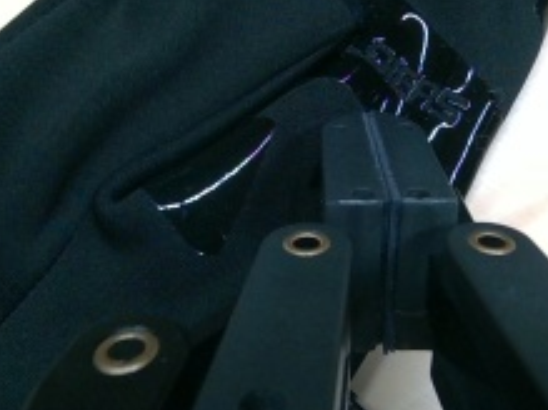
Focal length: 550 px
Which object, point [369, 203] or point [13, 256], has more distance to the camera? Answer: point [13, 256]
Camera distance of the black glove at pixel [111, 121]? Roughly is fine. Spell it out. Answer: one hundred eleven millimetres
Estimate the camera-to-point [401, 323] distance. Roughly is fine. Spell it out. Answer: eighty-five millimetres
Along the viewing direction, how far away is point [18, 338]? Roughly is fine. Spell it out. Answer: one hundred four millimetres
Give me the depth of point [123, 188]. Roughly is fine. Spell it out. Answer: one hundred eight millimetres
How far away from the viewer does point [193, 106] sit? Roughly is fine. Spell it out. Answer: one hundred twelve millimetres
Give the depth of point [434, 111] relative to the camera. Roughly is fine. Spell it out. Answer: one hundred seven millimetres
